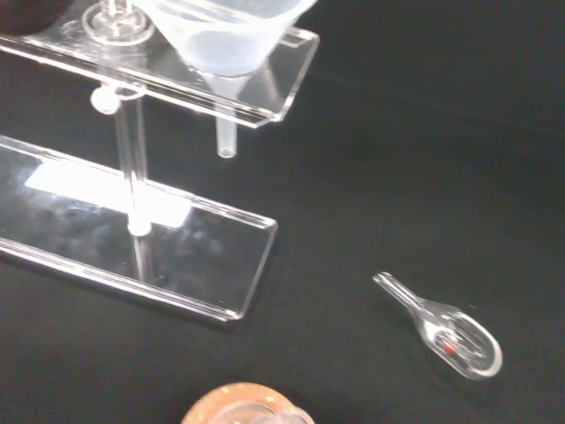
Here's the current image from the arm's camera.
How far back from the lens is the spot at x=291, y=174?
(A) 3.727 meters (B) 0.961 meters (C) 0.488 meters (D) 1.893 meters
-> C
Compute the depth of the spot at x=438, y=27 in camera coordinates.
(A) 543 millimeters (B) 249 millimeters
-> A
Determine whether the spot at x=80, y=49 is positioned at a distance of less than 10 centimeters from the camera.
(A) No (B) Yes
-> A
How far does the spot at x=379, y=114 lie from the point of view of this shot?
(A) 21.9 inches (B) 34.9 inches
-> A
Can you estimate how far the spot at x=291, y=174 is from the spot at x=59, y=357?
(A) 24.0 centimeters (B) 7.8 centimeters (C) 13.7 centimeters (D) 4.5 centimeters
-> A
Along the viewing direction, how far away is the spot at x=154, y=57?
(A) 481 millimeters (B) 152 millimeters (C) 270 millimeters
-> C
